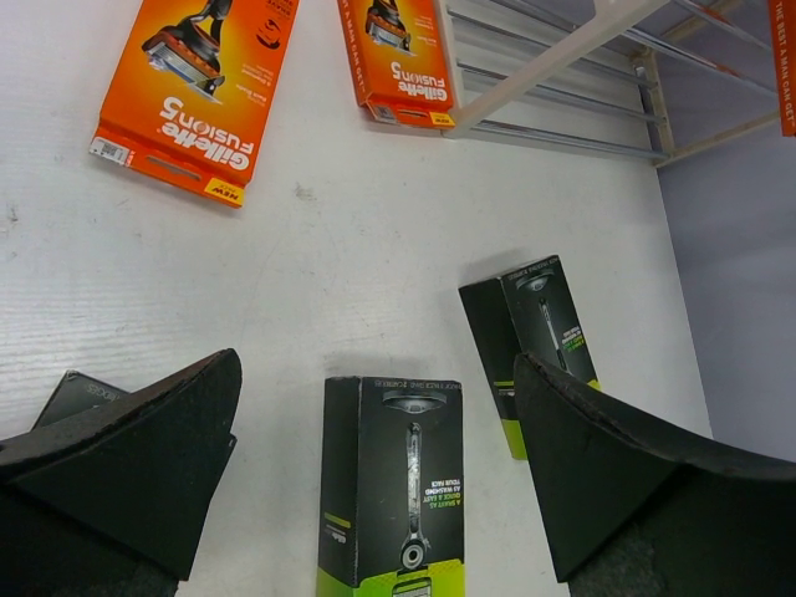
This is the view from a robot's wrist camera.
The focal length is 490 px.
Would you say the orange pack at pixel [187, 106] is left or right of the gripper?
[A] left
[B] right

A

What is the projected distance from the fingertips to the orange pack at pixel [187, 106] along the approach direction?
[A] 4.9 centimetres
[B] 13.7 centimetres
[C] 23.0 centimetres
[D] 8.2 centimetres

C

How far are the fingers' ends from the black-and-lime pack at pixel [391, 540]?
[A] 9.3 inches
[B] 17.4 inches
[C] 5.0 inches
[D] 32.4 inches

A

